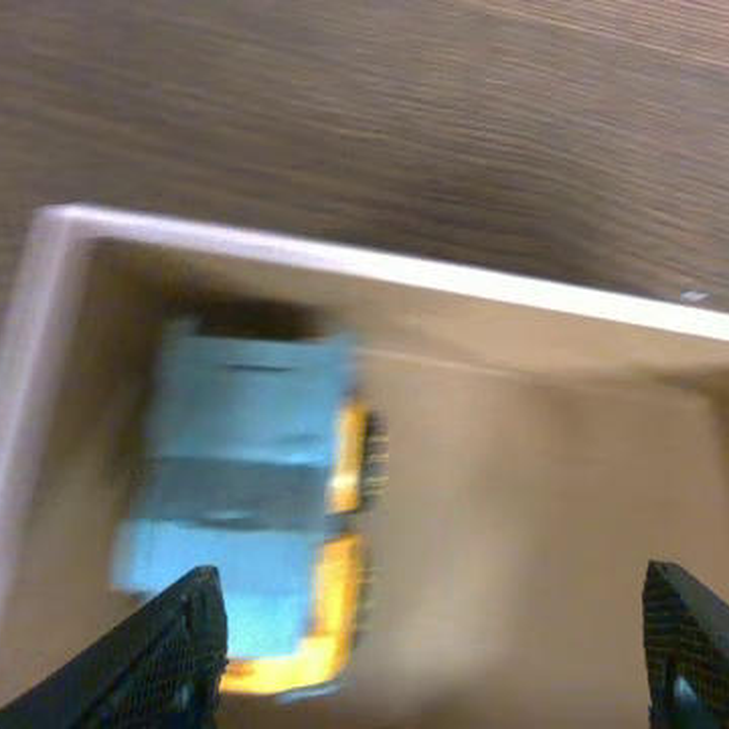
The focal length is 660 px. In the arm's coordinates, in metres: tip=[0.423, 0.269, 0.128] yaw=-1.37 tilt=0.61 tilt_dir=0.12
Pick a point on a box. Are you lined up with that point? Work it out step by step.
Box: at (626, 432)
Going straight down, the gripper lands at: (395, 531)
Error right in the picture ≈ 0.084 m
Error up in the picture ≈ 0.035 m
Picture right, in the arm's axes = (cos(yaw), sin(yaw)) = (cos(-1.37), sin(-1.37)) = (0.199, -0.980)
Picture up, in the arm's axes = (-sin(yaw), cos(yaw)) = (0.980, 0.199)
Move = error right × picture right + error up × picture up = 0.084 × (0.199, -0.980) + 0.035 × (0.980, 0.199) = (0.051, -0.075) m
Target = tip + move = (0.423, 0.269) + (0.051, -0.075) = (0.474, 0.194) m
Distance to move = √(0.051² + (-0.075)²) = 0.091 m
Lined up (within 0.02 m)? 0.091 ≥ 0.02, so no
